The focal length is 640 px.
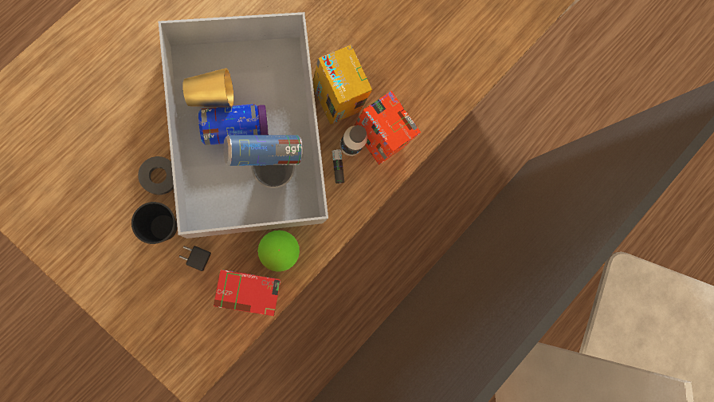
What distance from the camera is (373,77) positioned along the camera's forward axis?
1.308 metres

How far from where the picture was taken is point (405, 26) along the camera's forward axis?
1329 millimetres

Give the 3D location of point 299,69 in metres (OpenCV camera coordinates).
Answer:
(-0.115, -0.261, 1.285)

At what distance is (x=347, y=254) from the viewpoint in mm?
2201

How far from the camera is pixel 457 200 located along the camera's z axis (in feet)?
7.464

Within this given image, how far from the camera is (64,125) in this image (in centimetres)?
121.5

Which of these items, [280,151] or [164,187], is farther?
[164,187]

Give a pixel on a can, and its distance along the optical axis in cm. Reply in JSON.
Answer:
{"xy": [263, 150], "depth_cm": 111.5}

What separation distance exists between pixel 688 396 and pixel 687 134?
19.38 inches

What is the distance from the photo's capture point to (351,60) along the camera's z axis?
3.730 ft

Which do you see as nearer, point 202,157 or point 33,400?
point 202,157

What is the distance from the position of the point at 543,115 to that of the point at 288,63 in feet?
4.421

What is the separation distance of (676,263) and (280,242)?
177.7 centimetres

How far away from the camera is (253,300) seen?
1.063 m

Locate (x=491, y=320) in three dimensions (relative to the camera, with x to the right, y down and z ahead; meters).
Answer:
(0.277, 0.245, 1.328)

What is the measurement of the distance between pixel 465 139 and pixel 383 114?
47.46 inches

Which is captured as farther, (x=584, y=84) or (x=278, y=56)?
(x=584, y=84)

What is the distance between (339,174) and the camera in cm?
125.8

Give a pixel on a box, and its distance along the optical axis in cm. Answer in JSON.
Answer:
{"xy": [247, 293], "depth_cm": 106.3}
